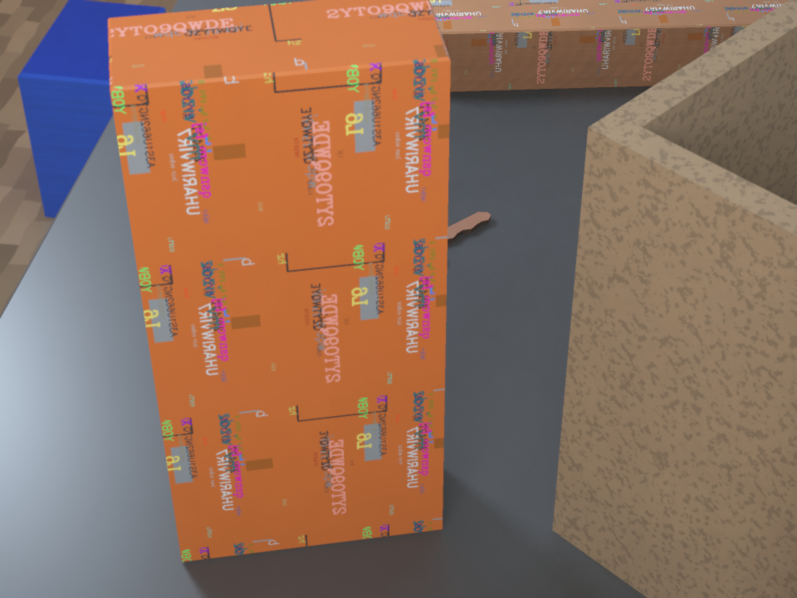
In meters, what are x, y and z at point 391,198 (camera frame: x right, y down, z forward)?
(-0.002, -0.029, 0.443)

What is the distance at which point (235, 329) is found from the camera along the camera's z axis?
0.466 m

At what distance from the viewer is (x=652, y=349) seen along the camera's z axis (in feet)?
1.494

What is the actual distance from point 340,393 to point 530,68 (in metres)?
0.301

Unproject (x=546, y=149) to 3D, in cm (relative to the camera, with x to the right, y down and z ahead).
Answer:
(6.8, -6.9, 71.4)

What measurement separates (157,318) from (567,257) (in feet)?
0.802

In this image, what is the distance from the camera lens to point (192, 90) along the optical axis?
1.342 ft

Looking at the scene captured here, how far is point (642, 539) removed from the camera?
0.504m

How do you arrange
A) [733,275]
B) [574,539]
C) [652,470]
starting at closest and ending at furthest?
[733,275]
[652,470]
[574,539]

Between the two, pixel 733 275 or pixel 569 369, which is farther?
pixel 569 369

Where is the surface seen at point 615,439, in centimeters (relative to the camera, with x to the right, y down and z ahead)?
(6.9, 4.5, 48.9)

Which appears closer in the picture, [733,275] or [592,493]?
[733,275]

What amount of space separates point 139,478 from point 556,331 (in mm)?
176

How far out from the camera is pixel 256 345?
18.54 inches

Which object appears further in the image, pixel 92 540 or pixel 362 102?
pixel 92 540

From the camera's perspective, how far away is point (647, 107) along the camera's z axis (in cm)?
43.7

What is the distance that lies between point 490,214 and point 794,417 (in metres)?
0.266

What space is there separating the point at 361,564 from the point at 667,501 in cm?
11.0

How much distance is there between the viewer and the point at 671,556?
1.632 ft

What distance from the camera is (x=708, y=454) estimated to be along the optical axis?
46.0 centimetres

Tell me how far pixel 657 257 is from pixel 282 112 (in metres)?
0.112

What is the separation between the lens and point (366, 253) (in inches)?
17.89

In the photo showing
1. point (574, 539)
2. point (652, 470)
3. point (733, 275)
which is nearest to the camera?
point (733, 275)
